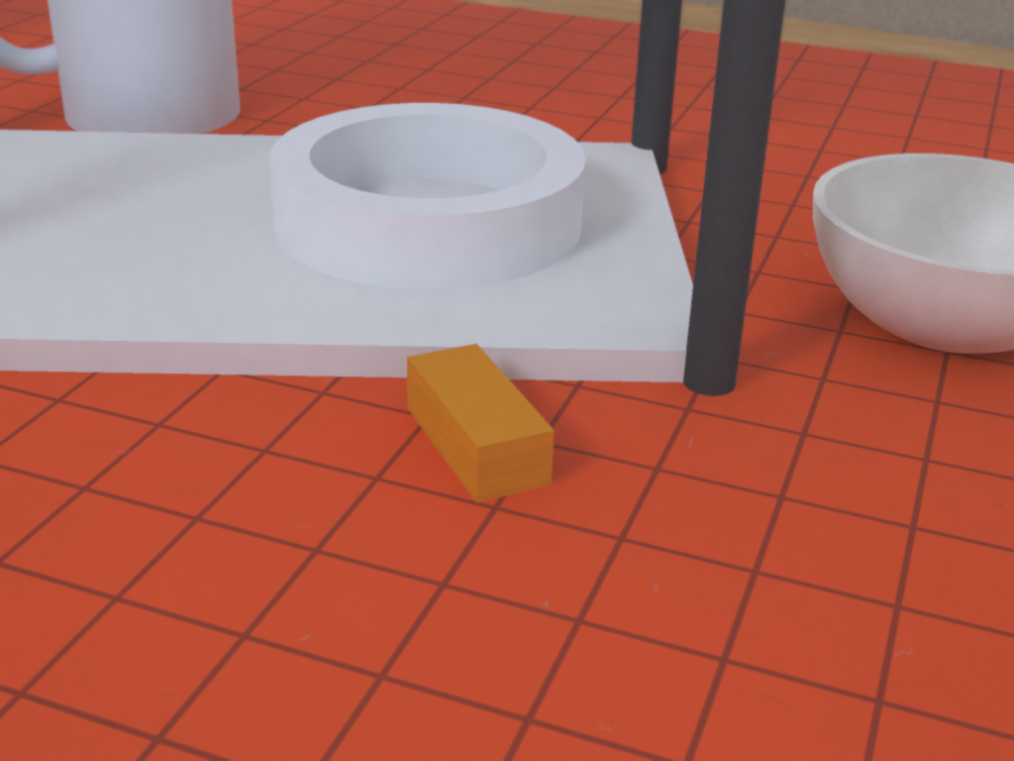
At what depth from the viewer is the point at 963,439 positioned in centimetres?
34.6

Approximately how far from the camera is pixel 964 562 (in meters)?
0.301

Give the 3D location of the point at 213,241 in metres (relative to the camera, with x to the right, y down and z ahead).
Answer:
(-0.093, -0.044, 0.419)

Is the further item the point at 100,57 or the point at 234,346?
the point at 100,57

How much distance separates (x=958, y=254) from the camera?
42.5 centimetres

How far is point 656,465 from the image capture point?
13.07 inches

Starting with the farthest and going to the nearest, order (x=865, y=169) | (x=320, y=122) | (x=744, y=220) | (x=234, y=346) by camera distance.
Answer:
(x=320, y=122), (x=865, y=169), (x=234, y=346), (x=744, y=220)

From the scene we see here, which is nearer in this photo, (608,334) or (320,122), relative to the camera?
(608,334)

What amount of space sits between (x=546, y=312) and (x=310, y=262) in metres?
0.076

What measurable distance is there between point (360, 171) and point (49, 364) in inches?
5.44

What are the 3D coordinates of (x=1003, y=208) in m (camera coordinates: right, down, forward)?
(0.158, -0.055, 0.421)

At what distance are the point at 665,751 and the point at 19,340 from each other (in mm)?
214

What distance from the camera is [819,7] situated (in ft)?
11.053

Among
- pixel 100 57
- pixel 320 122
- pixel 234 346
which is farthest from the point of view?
pixel 100 57

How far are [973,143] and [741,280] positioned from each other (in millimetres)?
251

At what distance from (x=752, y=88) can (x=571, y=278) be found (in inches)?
3.92

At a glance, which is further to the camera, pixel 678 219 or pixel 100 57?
pixel 100 57

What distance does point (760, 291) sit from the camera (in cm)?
42.0

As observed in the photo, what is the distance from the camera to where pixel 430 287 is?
39.2 cm

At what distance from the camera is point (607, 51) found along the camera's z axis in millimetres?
650

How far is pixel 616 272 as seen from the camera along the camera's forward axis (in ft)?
1.332

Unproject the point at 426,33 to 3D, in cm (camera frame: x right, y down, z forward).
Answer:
(-4.1, -17.6, 66.9)

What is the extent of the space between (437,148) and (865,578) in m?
0.234
